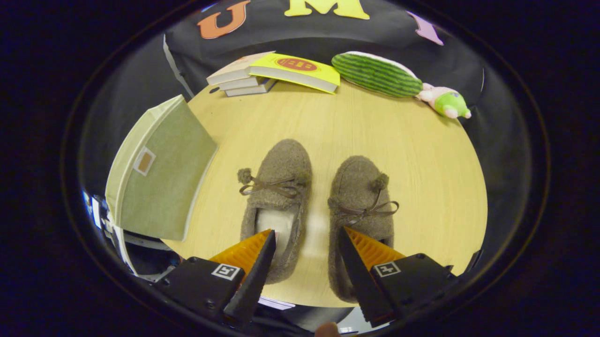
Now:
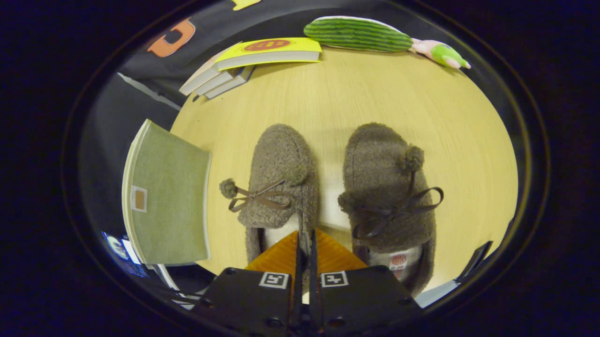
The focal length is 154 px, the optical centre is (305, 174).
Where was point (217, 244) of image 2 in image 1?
[198, 228]
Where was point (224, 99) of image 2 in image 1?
[242, 101]
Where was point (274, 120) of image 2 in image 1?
[284, 134]
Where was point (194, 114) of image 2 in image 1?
[208, 105]
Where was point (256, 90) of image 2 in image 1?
[274, 102]
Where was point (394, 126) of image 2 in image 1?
[376, 161]
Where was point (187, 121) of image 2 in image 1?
[200, 110]
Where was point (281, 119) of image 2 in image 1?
[290, 135]
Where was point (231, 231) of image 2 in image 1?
[218, 218]
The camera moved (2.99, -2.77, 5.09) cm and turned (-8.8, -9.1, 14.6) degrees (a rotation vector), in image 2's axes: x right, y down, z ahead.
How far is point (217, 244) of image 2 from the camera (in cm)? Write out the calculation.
Match in image 1: (198, 228)
Lens distortion: too large to triangulate
Depth ≈ 23.4 cm
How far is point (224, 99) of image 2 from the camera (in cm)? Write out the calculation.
Match in image 1: (242, 101)
Lens distortion: too large to triangulate
Depth ≈ 36.0 cm
